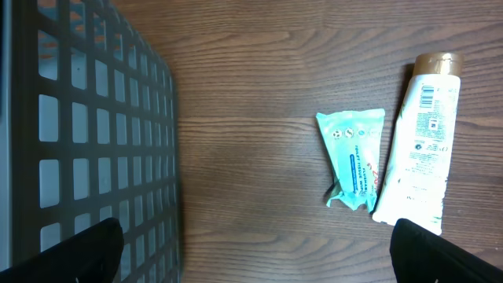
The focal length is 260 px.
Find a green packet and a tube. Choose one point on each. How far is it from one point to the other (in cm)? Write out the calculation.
Green packet: pixel (350, 128), depth ≈ 31.5 cm
Tube: pixel (411, 200), depth ≈ 30.6 cm
Gap across the image ≈ 11.3 cm
Depth gap = 31.5 − 30.6 = 0.9 cm
Total distance = √(gap across the image² + depth gap²) = √(11.3² + 0.9²) = 11.3 cm
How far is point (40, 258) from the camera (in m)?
0.06
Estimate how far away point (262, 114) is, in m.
0.36
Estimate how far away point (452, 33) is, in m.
0.33
